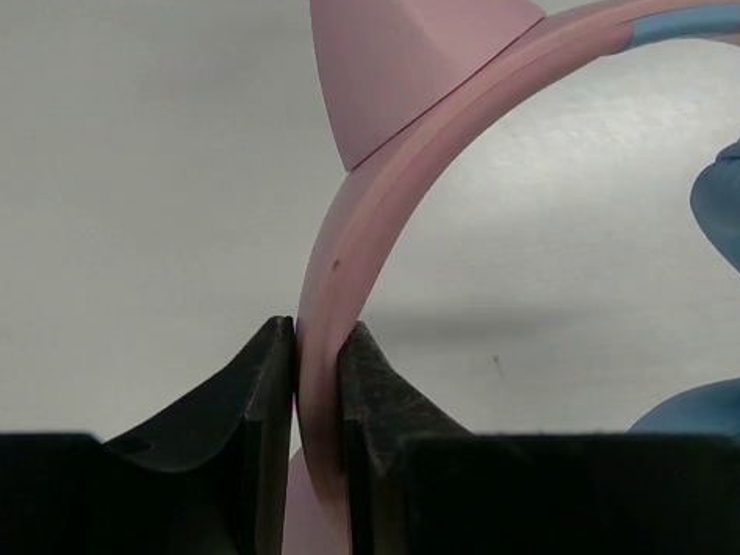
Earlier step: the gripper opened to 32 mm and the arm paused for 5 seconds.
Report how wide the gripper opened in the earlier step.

32 mm

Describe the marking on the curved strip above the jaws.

A small dark spot

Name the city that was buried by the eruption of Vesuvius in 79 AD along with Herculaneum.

Pompeii

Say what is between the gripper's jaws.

A curved pink band

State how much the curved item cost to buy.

Can't tell from the photo

How much distance lies between the spot at pixel (623, 185) and the pink headband near (340, 247), point to point in metres? Use a full sentence.

The actual distance between the spot at pixel (623, 185) and the pink headband near (340, 247) is close to 0.276m.

